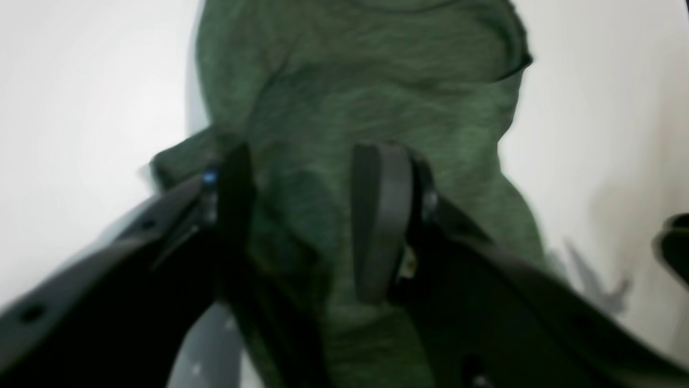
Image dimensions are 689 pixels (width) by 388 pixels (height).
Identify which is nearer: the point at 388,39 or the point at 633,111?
the point at 388,39

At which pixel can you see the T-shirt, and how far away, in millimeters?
(364, 79), 178 millimeters

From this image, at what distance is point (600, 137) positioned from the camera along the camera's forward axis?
0.36 meters

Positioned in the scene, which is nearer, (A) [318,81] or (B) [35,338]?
(B) [35,338]

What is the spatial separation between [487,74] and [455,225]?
17.6 centimetres

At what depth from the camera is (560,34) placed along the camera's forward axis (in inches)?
13.33

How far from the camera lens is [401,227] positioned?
0.295ft

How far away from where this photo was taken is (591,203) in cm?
33.4

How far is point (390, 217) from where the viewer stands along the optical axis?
0.09 meters

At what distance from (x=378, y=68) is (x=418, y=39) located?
0.132 ft

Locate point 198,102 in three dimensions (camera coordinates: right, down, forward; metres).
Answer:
(-0.060, -0.037, 0.150)

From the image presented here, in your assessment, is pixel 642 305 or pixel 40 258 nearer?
pixel 40 258

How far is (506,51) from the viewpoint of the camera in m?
0.24

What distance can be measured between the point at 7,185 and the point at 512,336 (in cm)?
14.5

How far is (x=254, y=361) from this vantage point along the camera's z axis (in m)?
0.14

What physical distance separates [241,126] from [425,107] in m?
0.10

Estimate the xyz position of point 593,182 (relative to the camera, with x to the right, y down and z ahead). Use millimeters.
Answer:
(213, -10, 339)

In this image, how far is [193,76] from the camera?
15.1 cm
